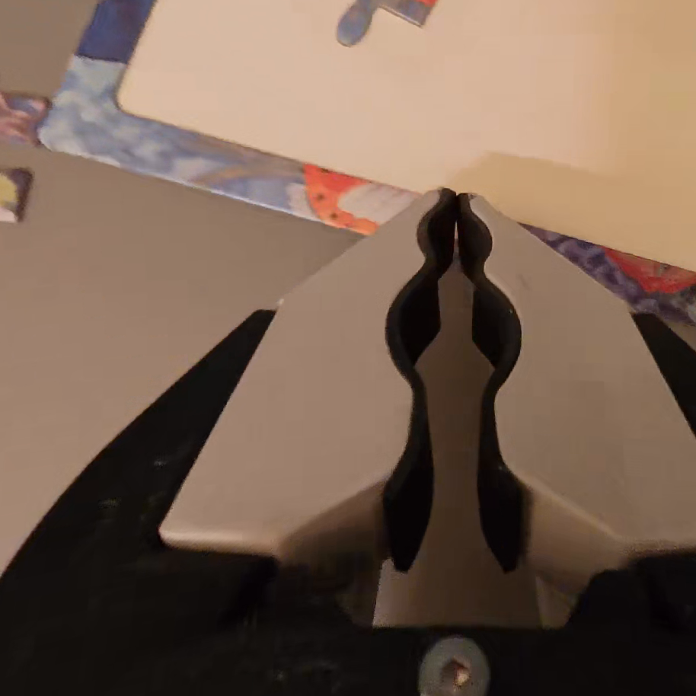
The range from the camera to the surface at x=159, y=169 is 170 millimetres.
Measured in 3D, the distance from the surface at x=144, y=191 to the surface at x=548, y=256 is 113 millimetres.
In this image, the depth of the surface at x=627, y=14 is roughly 159 millimetres.
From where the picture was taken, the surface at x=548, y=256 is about 104 millimetres away.
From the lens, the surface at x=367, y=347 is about 91 millimetres away.
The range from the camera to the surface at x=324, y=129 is 166 millimetres.
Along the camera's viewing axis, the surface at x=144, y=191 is 170 millimetres out.
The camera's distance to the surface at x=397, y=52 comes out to 165 millimetres.
